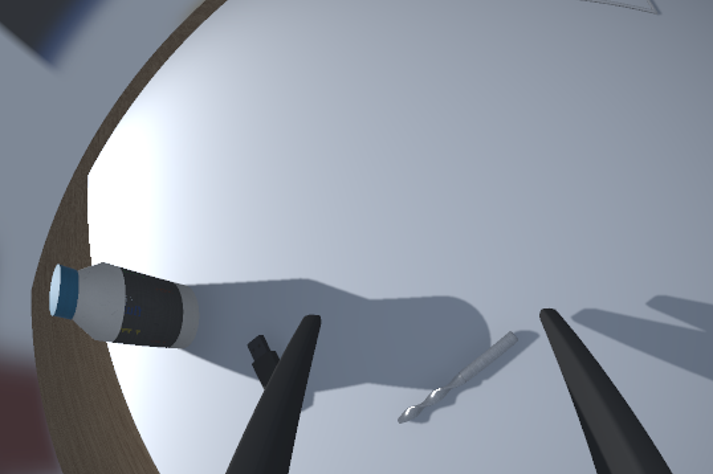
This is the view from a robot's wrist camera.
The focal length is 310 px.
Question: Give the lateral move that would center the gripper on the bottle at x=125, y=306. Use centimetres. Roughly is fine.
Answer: Left: 17 cm.

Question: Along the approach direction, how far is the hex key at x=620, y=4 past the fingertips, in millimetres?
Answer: 154 mm.

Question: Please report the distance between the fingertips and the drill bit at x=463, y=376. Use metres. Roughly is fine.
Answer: 0.04 m.

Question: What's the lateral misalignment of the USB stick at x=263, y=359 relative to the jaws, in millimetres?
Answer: Left: 89 mm.

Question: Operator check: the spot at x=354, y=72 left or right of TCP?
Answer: Left.

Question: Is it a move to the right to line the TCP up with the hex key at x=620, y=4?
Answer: Yes.

